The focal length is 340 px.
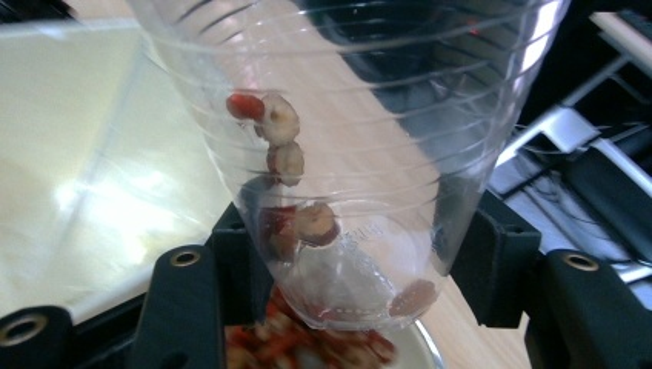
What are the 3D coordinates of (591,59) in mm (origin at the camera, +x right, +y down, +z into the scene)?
(1138, -535, 1420)

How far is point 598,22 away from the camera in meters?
1.299

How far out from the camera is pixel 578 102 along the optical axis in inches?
59.03

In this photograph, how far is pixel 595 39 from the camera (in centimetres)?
138.4

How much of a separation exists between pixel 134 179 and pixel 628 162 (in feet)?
5.924

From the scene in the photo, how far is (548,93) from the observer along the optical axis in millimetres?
1632

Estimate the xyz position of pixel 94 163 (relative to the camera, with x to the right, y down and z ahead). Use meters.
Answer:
(-0.210, -0.019, 0.302)

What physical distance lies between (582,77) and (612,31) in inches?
9.30

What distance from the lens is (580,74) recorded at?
1477mm

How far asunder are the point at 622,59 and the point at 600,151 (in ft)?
1.326

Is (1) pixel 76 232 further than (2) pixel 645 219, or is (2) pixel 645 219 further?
(2) pixel 645 219

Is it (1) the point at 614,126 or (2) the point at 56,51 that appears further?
(1) the point at 614,126

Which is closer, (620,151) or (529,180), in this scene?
(529,180)

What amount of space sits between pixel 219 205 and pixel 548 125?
1.737 metres

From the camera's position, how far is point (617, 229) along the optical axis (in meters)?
0.994

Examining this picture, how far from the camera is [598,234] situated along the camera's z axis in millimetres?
1615

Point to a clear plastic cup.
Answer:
(346, 139)

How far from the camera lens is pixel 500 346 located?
0.361 metres
